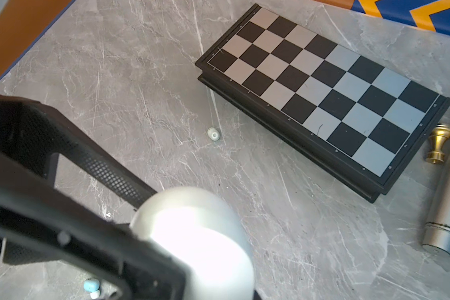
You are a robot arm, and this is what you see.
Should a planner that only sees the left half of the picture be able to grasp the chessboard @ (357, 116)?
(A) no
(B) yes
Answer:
(A)
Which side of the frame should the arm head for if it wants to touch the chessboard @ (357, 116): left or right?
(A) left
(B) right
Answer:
(B)
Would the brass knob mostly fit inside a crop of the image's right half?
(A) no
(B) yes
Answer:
(B)
